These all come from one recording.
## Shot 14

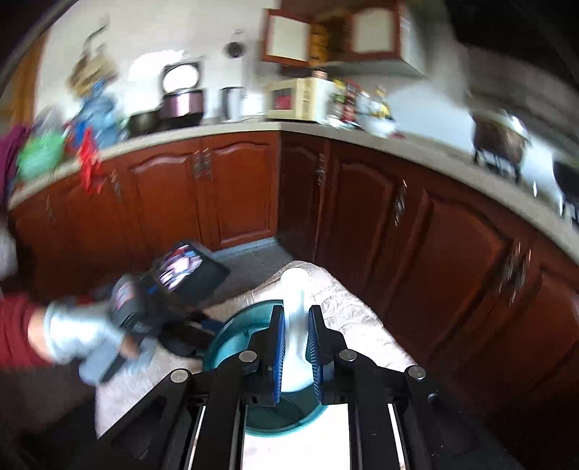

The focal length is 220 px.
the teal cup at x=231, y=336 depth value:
197 millimetres
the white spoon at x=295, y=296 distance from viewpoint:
112 millimetres
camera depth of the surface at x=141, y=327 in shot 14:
148 millimetres
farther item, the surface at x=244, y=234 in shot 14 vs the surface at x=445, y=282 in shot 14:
The surface at x=244, y=234 in shot 14
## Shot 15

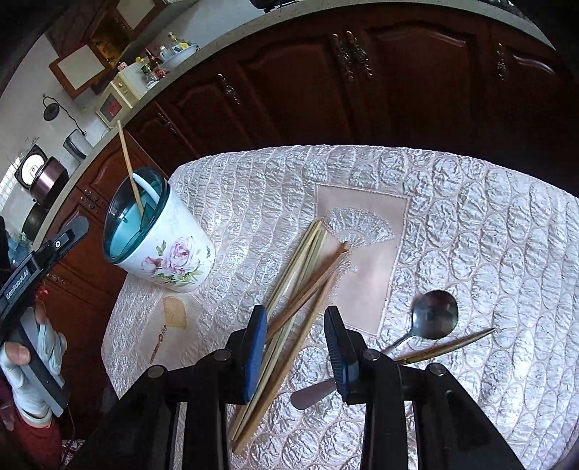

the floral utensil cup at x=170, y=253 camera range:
218 millimetres
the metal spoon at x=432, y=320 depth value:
148 millimetres
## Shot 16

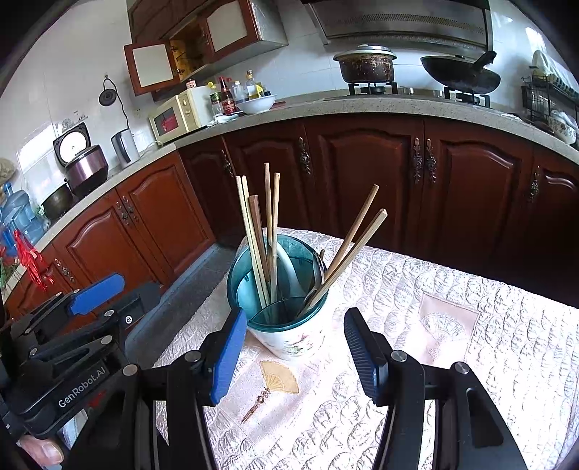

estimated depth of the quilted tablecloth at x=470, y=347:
226 millimetres
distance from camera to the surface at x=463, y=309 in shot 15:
145 millimetres
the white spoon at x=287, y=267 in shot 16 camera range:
295 millimetres
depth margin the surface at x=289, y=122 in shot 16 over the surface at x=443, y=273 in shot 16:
402 millimetres
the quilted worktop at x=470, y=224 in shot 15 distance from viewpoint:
153 millimetres
